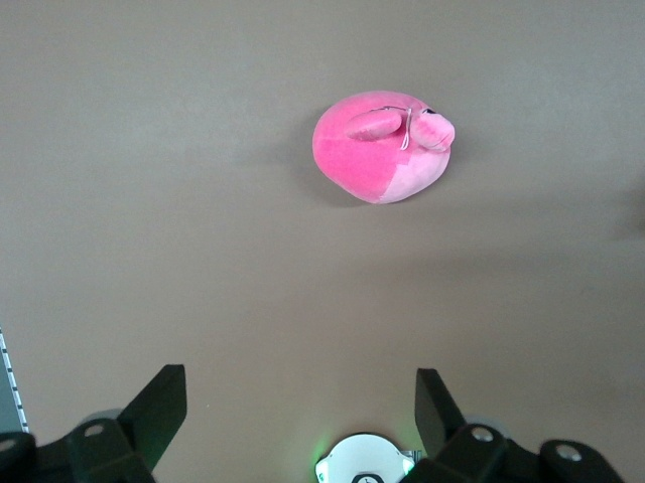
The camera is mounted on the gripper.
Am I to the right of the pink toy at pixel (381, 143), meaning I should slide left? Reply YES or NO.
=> NO
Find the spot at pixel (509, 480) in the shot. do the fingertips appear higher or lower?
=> higher
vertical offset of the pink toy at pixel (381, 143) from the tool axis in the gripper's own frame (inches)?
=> up: 6.7 inches
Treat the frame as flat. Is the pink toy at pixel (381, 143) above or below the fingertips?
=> above
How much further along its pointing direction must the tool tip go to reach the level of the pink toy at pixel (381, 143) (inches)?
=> 15.2 inches
